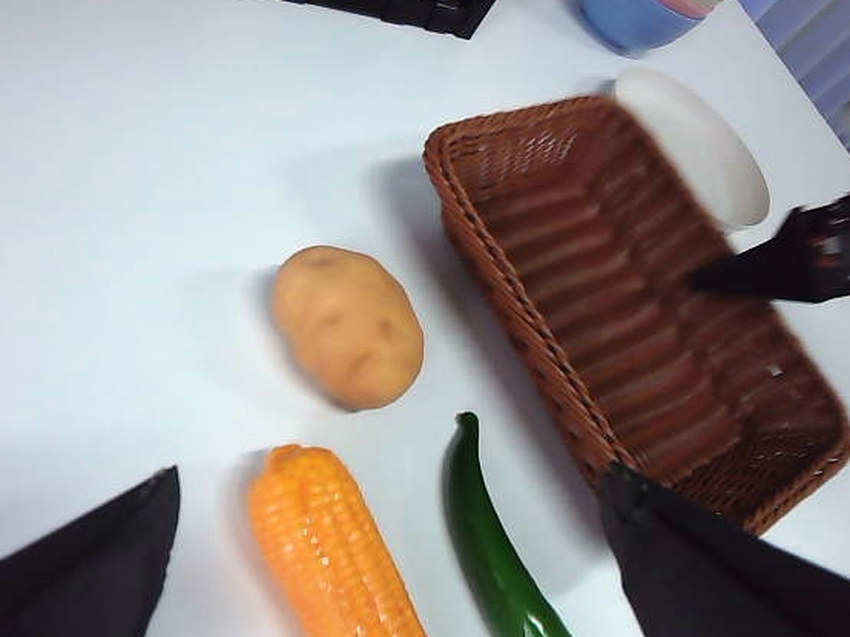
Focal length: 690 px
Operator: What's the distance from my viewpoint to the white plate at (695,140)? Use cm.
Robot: 74.9 cm.
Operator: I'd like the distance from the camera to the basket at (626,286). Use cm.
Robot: 50.9 cm.
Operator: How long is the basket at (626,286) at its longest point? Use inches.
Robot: 11.4 in.
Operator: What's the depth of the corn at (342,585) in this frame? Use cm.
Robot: 28.1 cm.
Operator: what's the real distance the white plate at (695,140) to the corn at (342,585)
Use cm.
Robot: 66.2 cm.
